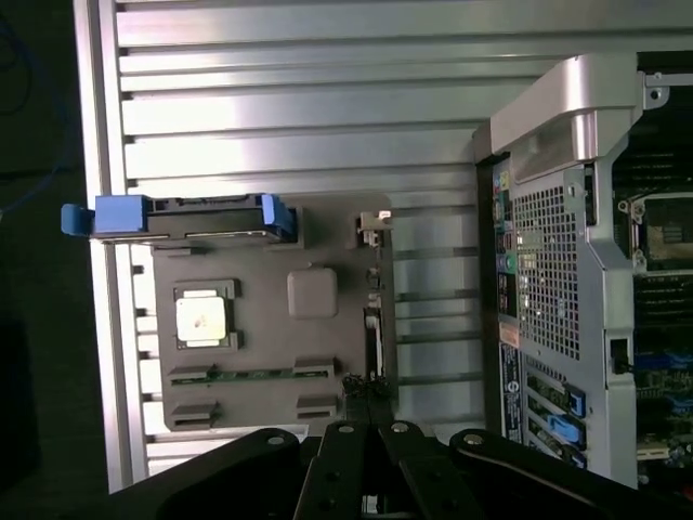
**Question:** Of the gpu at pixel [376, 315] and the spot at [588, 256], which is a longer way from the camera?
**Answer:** the gpu at pixel [376, 315]

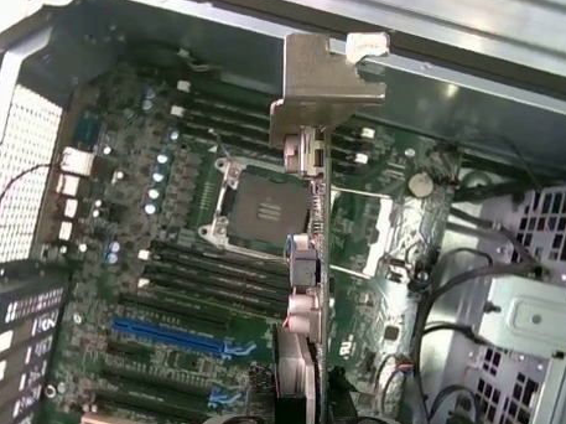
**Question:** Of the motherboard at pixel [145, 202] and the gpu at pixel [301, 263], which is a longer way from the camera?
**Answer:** the motherboard

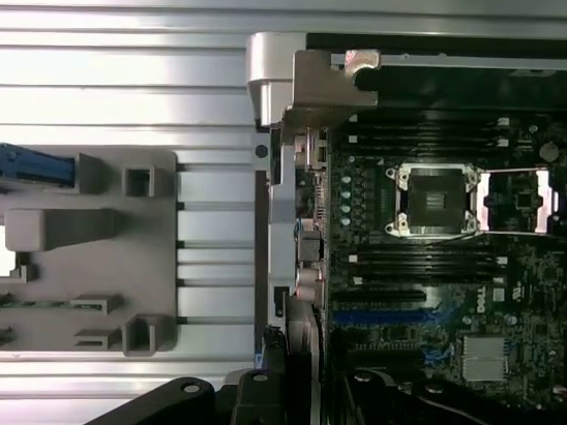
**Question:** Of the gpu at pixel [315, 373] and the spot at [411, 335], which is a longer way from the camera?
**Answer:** the spot at [411, 335]

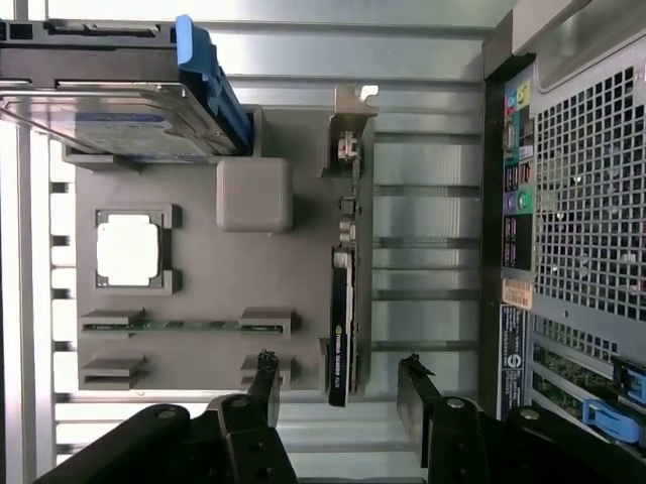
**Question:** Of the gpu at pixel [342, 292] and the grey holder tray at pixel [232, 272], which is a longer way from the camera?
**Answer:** the grey holder tray

